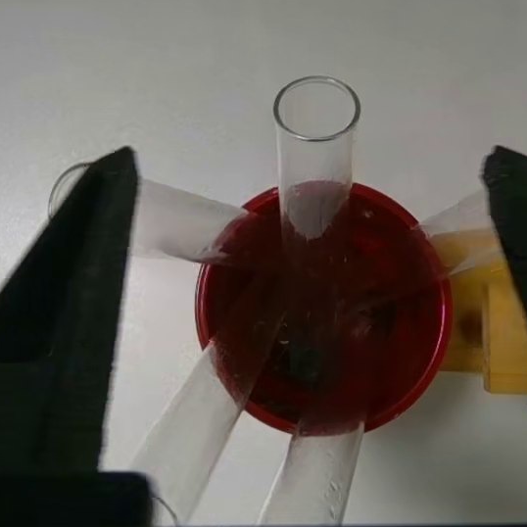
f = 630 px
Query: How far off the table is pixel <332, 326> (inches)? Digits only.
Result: 3.2
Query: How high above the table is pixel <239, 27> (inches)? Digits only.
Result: 0.0
